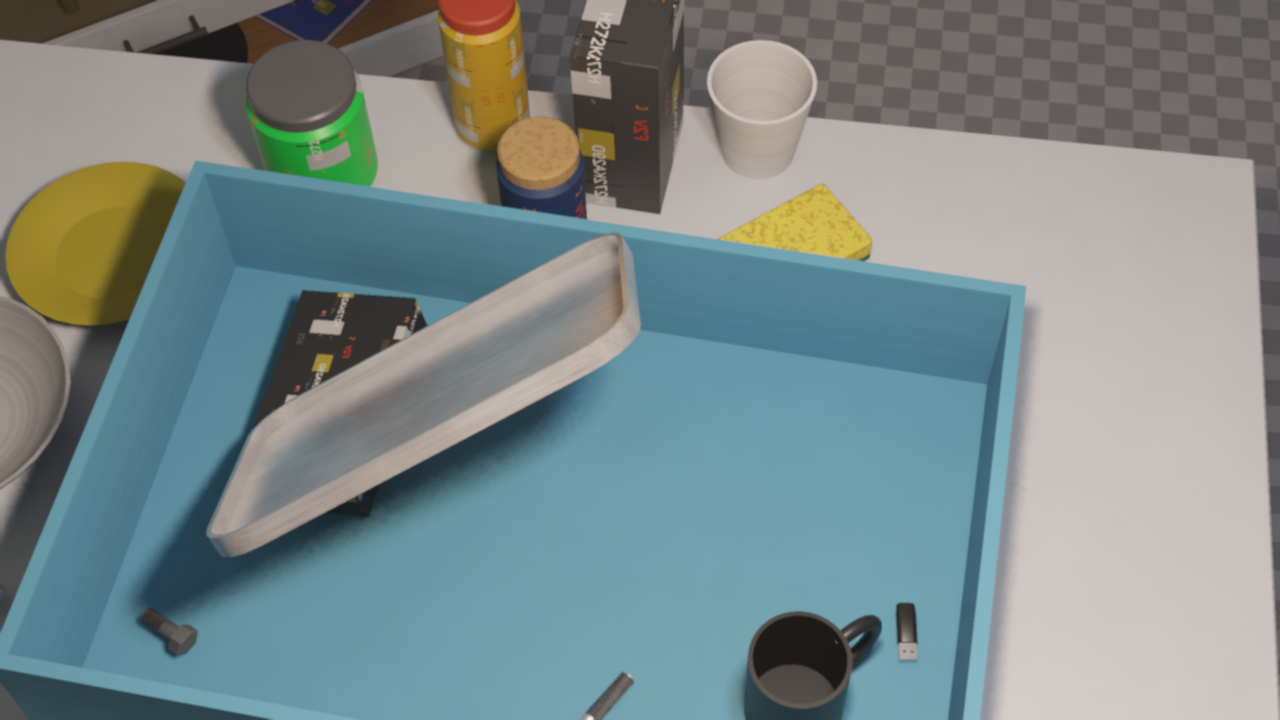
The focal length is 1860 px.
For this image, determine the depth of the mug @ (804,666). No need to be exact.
4 feet
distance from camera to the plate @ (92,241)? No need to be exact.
5 feet
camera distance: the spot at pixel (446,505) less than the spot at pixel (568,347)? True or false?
false
